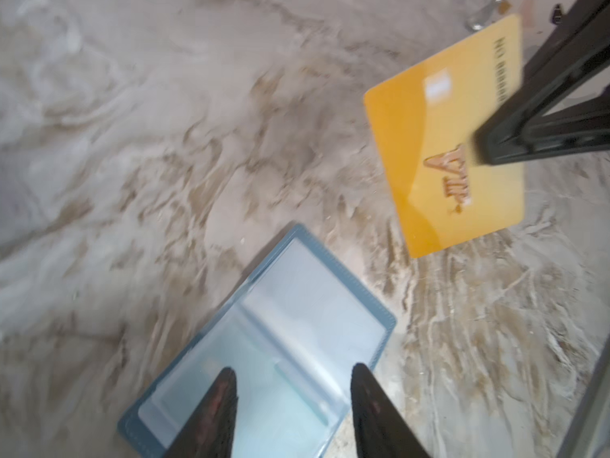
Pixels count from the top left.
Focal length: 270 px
1. After going 3 cm forward, am I still short of the yellow credit card? (yes/no)
yes
2. how much sideways and how much vertical for the gripper to target the yellow credit card
Tell me briefly.
The offset is 6.3 cm right and 6.3 cm up.
